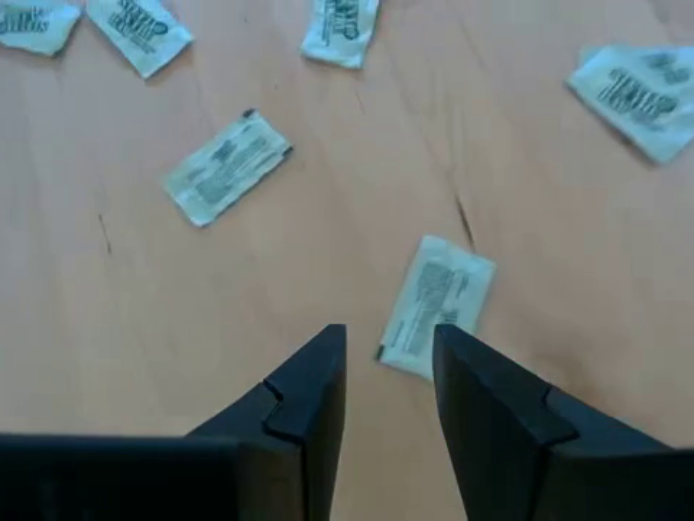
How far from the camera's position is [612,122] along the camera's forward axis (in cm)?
23.1

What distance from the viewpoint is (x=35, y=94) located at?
0.244 metres

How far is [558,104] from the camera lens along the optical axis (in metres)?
0.235

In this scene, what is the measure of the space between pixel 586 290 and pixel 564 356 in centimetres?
3.2

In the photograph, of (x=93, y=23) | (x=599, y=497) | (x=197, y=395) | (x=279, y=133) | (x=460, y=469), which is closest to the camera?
(x=599, y=497)

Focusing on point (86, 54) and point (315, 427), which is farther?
point (86, 54)

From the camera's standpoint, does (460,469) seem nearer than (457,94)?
Yes

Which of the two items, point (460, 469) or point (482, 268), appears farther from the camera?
point (482, 268)

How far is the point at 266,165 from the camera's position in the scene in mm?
229

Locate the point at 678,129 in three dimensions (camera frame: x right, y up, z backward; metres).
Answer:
(0.159, 0.063, -0.228)

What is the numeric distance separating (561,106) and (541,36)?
0.041 metres

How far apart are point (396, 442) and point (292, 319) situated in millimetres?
69

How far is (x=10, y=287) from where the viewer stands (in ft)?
0.715

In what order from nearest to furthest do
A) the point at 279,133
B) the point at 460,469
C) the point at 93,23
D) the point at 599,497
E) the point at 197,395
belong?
the point at 599,497 < the point at 460,469 < the point at 197,395 < the point at 279,133 < the point at 93,23

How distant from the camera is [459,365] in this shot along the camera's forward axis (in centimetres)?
8.5

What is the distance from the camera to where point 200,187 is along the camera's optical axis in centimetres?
22.8

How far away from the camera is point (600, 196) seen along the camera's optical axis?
223 millimetres

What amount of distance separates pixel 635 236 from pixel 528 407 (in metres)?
0.188

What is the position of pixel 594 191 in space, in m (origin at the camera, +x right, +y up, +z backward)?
(0.117, 0.032, -0.223)

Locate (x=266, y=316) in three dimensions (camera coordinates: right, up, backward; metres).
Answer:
(-0.037, -0.025, -0.212)

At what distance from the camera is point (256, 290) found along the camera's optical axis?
0.705ft

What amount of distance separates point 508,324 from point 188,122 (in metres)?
0.184

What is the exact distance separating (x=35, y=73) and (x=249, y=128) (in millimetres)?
126
